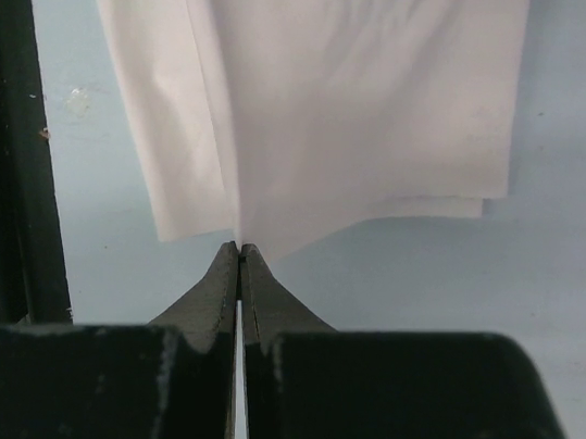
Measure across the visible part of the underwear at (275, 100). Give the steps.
Real size ≈ 17.0 cm
Endpoints: (124, 100), (515, 100)
Size in the image = 515 - 124 = 391 px
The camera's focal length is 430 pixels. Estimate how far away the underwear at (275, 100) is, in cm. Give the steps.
Distance = focal length · real size / size in the image = 430 · 17.0 / 391 = 18.7 cm
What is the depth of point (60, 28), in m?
0.186
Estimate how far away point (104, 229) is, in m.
0.204
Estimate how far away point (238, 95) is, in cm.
18.4
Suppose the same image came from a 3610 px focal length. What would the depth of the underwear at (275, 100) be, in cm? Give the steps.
Distance = focal length · real size / size in the image = 3610 · 17.0 / 391 = 157.0 cm
